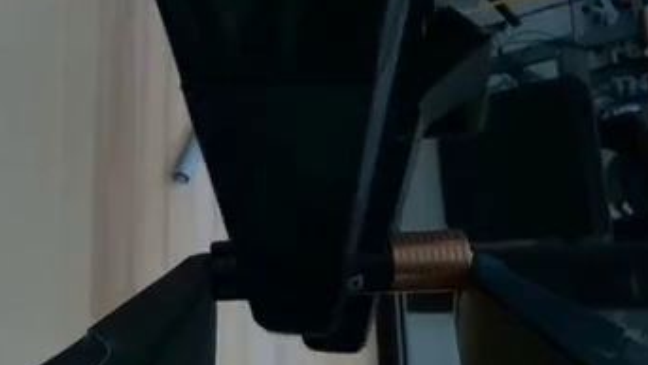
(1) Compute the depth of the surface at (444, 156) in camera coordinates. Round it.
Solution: 262 cm or so.
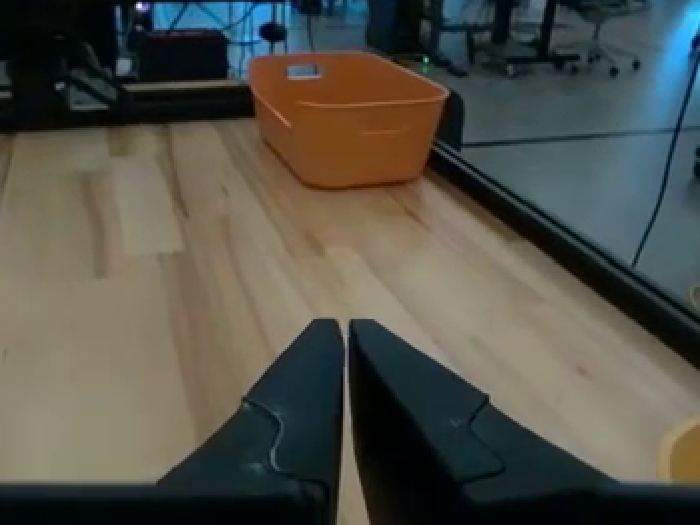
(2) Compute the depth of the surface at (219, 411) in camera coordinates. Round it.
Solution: 32 cm or so.
